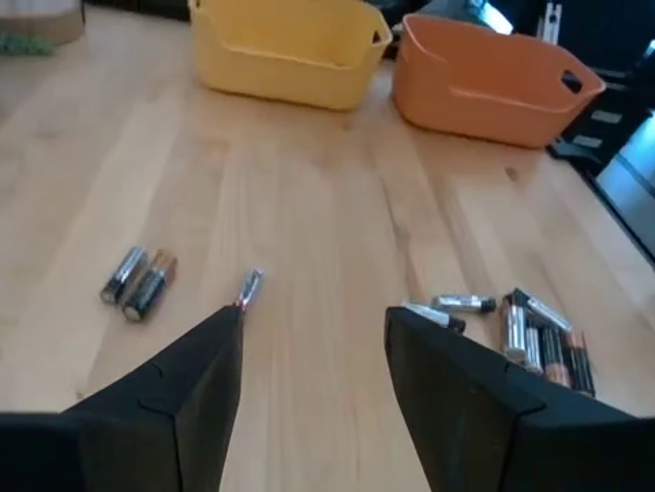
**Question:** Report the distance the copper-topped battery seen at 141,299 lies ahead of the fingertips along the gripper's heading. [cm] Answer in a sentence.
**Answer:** The forward offset of the copper-topped battery seen at 141,299 from the gripper's fingertips along the gripper's pointing direction is 13.5 cm.

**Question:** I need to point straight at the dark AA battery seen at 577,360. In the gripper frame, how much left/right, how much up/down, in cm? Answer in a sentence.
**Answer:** The alignment correction needed for the dark AA battery seen at 577,360 in the gripper's frame is 17.9 cm to the right and 10.5 cm down.

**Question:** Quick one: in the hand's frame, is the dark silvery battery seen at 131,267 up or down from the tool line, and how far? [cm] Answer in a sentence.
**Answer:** The gripper's vertical error to the dark silvery battery seen at 131,267, expressed in its own frame, is 4.8 cm down.

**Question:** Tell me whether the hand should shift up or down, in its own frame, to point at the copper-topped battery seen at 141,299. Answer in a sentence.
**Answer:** For pointing at the copper-topped battery seen at 141,299, the required vertical shift in the gripper's own frame is down.

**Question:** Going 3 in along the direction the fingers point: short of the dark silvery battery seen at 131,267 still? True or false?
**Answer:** true

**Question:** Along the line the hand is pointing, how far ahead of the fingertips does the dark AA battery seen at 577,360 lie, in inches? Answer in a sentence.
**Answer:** Counting only the direction the gripper points, the dark AA battery seen at 577,360 is ahead of the jaw tips by 5.6 in.

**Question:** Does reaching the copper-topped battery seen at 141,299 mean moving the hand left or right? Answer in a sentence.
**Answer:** The copper-topped battery seen at 141,299 lies to the gripper's left.

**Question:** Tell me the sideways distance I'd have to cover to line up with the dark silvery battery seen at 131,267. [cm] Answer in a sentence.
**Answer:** The lateral shift required before the jaws line up with the dark silvery battery seen at 131,267 is 10.2 cm to the left.

